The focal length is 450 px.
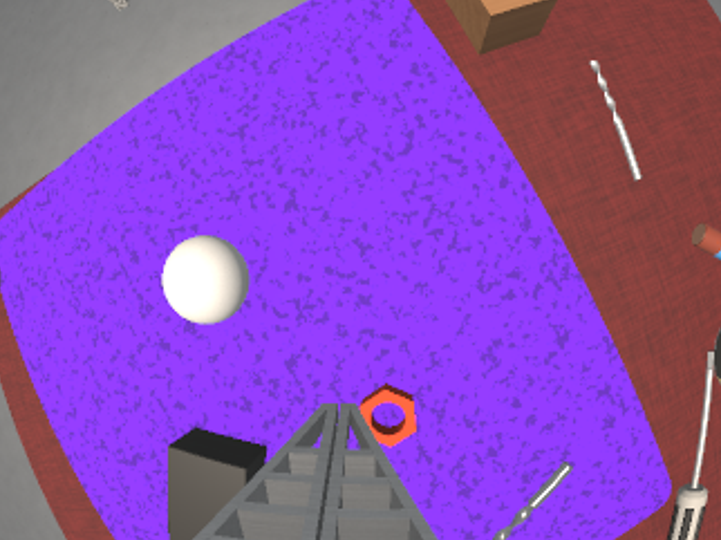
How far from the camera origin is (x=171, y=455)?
0.640 ft

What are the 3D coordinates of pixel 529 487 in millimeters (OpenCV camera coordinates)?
(89, 119, 209)

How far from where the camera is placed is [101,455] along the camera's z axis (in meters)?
0.235

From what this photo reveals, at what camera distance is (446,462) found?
0.703ft

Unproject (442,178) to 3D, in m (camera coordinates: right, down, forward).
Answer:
(0.041, -0.046, 0.218)

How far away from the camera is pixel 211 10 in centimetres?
98.9

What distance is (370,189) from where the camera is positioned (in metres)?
0.222

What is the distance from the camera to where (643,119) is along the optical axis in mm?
207

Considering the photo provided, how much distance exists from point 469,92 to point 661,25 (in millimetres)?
146

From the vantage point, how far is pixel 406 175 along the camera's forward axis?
0.721 ft

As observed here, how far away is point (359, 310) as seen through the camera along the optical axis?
221 millimetres
